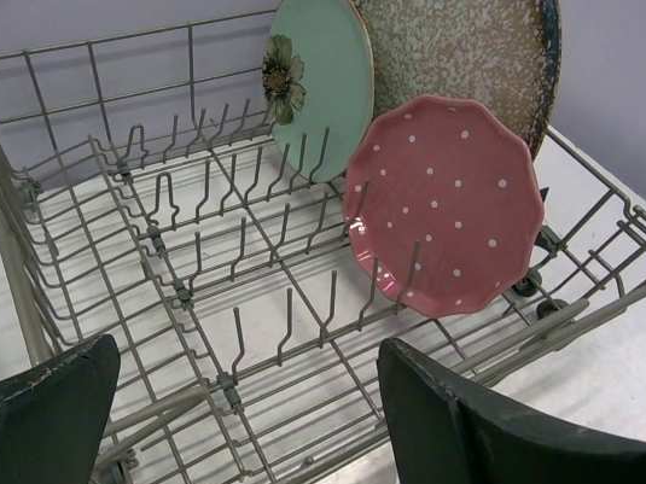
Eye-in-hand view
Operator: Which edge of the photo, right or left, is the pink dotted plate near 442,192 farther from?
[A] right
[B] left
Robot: B
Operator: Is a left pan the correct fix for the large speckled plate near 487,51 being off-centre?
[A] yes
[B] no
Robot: B
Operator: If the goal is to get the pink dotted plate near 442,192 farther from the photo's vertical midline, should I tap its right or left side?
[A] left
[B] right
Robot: A
